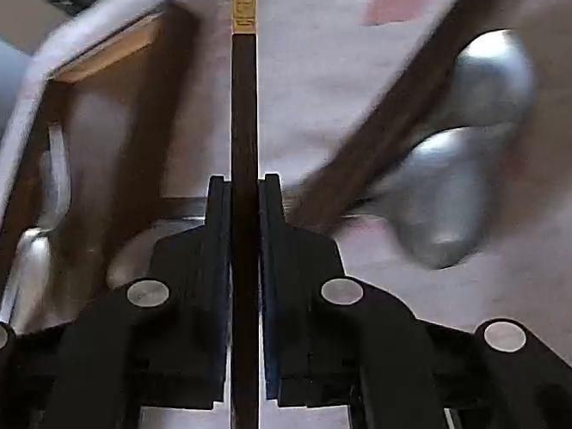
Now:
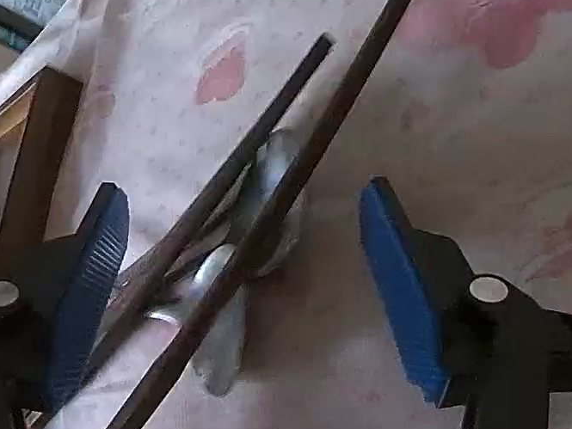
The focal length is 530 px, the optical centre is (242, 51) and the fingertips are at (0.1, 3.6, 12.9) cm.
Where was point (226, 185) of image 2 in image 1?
[415, 90]
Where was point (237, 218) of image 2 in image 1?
[445, 112]
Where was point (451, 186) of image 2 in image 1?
out of view
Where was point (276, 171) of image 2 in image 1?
[517, 63]
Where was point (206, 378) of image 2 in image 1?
[433, 253]
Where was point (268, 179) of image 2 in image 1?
[507, 70]
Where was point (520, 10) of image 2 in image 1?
out of view
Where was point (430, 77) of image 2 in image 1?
out of view
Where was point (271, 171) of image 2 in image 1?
[508, 64]
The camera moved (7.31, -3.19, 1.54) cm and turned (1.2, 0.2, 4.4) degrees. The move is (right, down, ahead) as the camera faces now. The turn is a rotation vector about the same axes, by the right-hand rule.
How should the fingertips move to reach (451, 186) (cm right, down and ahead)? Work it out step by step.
Same point in image 1: out of view, so can't triangulate
Depth by eye ≈ 11.5 cm
Right of the camera ≈ 4.9 cm
Down from the camera ≈ 3.2 cm
Offset = (right, down, depth) − fingertips = (4.9, 3.2, 11.5) − (0.1, 3.6, 12.9) = (4.8, -0.4, -1.4) cm
Would the fingertips close on that exact spot? maybe
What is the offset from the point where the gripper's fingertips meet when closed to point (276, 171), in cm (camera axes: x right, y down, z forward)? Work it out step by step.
Same point in image 1: (517, 63)
Lens distortion: too large to triangulate
Depth by eye ≈ 14.7 cm
Right of the camera = (x − centre x) × depth / focal length = (276 − 242) × 14.7 / 530 = 0.9 cm
Down from the camera = (y − centre y) × depth / focal length = (171 − 51) × 14.7 / 530 = 3.3 cm
Offset = (right, down, depth) − fingertips = (0.9, 3.3, 14.7) − (0.1, 3.6, 12.9) = (0.8, -0.3, 1.8) cm
Would the fingertips close on that exact spot? no
